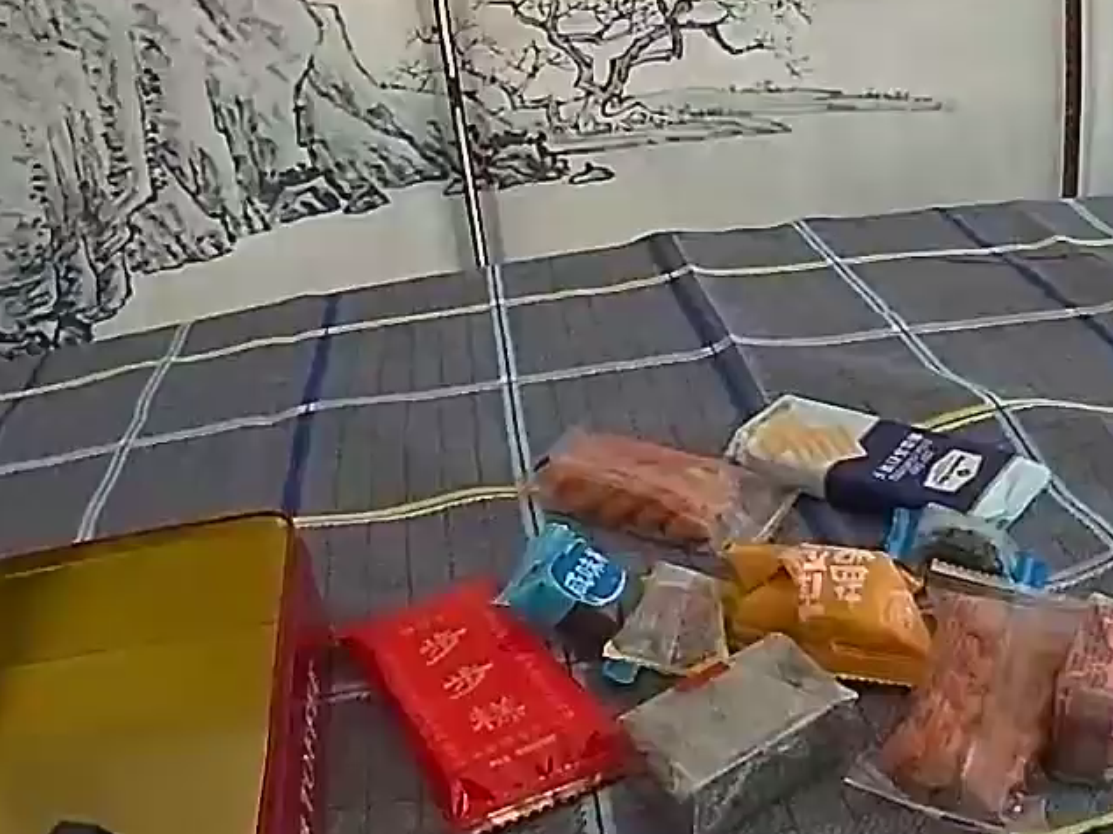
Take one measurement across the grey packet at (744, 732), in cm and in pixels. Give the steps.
Actual size ~ 4.1 cm
Edge pixels: (710, 674), (784, 798)
Size in pixels = sqrt((784 - 710)**2 + (798 - 674)**2) = 144 px
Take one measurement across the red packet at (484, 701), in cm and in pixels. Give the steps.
Actual size ~ 5.2 cm
Edge pixels: (413, 740), (557, 662)
Size in pixels = sqrt((557 - 413)**2 + (740 - 662)**2) = 164 px
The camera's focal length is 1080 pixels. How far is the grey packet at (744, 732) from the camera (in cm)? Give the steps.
Depth = focal length * actual size / size in pixels = 1080 * 4.1 / 144 = 30.8 cm
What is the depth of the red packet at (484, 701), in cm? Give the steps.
Depth = focal length * actual size / size in pixels = 1080 * 5.2 / 164 = 34.2 cm
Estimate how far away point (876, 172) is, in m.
0.820
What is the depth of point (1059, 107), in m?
0.797
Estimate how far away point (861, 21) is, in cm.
75.4
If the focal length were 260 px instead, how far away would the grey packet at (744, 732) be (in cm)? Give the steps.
Depth = focal length * actual size / size in pixels = 260 * 4.1 / 144 = 7.4 cm
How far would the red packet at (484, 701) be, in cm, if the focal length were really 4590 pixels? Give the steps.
Depth = focal length * actual size / size in pixels = 4590 * 5.2 / 164 = 145.5 cm
